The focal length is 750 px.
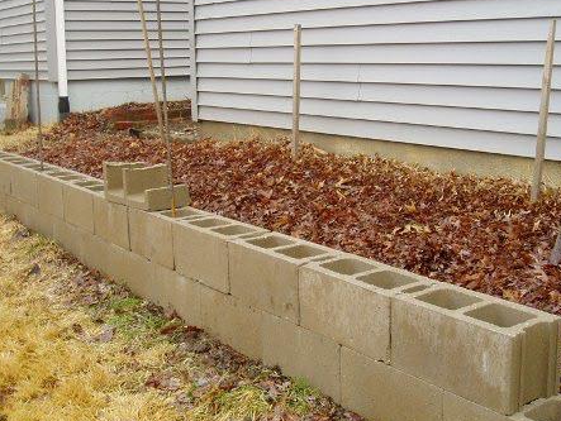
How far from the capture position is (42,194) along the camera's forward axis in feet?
22.8

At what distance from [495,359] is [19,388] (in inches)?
100

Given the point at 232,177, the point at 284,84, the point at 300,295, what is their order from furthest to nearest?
the point at 284,84 → the point at 232,177 → the point at 300,295

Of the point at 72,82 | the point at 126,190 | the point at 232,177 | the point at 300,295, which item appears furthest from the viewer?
the point at 72,82

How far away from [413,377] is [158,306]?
95.2 inches

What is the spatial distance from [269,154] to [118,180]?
1.79 meters

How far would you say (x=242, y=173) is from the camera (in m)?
6.40

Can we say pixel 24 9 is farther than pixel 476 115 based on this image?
Yes

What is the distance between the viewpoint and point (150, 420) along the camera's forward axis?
11.8 feet

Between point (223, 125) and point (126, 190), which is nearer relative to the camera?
point (126, 190)

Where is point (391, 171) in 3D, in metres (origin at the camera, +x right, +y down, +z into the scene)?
(0.91, -0.32, 6.09)

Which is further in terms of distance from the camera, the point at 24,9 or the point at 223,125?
the point at 24,9

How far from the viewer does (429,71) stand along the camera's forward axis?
20.1 feet

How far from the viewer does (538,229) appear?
169 inches

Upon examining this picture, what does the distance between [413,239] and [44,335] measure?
7.75 ft

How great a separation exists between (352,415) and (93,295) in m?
2.67

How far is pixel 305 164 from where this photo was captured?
21.3 feet

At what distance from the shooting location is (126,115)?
11591 mm

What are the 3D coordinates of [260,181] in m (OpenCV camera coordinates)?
(-0.16, -0.24, 6.11)

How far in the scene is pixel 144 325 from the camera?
15.9ft

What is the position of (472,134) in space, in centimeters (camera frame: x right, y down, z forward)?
(149, -59, 579)

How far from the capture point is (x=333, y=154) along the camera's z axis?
22.7ft

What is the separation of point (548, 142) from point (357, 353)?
2666mm
